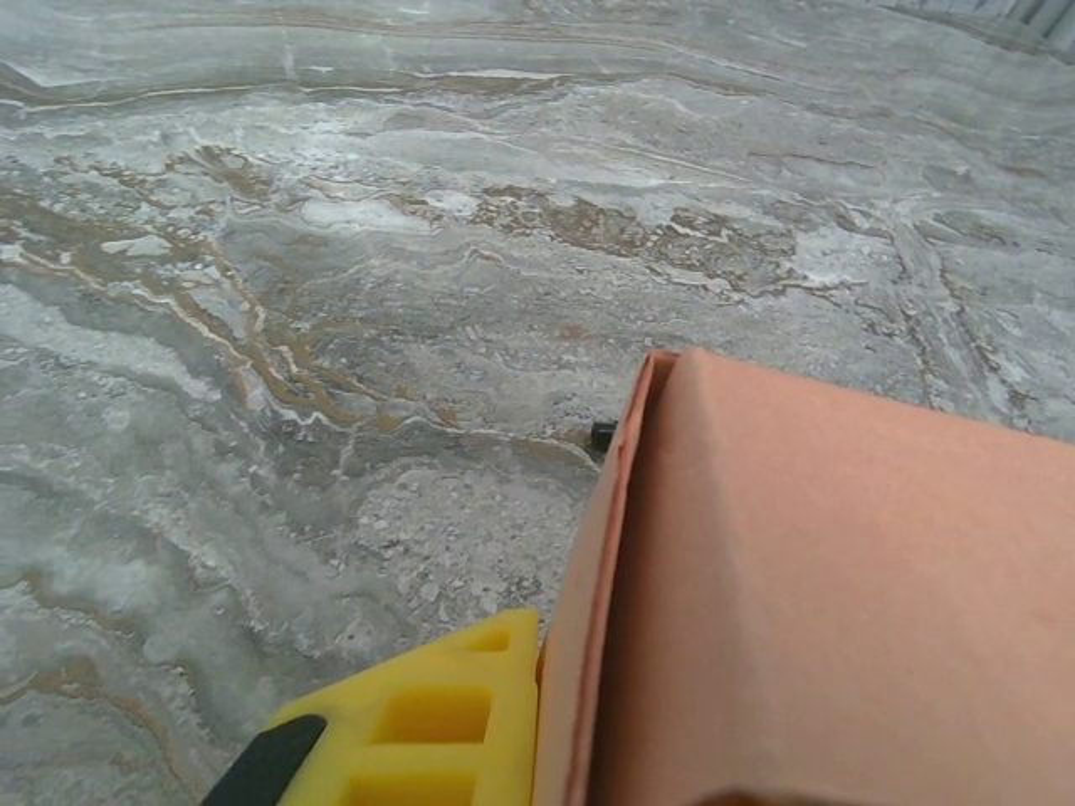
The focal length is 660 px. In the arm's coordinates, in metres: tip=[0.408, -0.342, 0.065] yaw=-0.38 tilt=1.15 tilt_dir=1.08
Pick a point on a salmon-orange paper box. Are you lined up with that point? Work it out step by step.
Salmon-orange paper box: at (840, 588)
Spot straight below the gripper: (555, 651)
Offset right in the picture ≈ 0.017 m
Offset up in the picture ≈ -0.007 m, after correcting for the viewing angle (in raw pixels, the point is above the landing spot)
Picture right, in the arm's axes = (cos(yaw), sin(yaw)) = (cos(-0.38), sin(-0.38)) = (0.929, -0.371)
Picture up, in the arm's axes = (-sin(yaw), cos(yaw)) = (0.371, 0.929)
Move = offset right × picture right + offset up × picture up = 0.017 × (0.929, -0.371) + (-0.007) × (0.371, 0.929) = (0.013, -0.013) m
Goal = tip + move = (0.408, -0.342) + (0.013, -0.013) = (0.421, -0.355) m
Length of the move = √(0.013² + (-0.013)²) = 0.018 m
Lined up (within 0.02 m)? 0.018 < 0.02, so yes
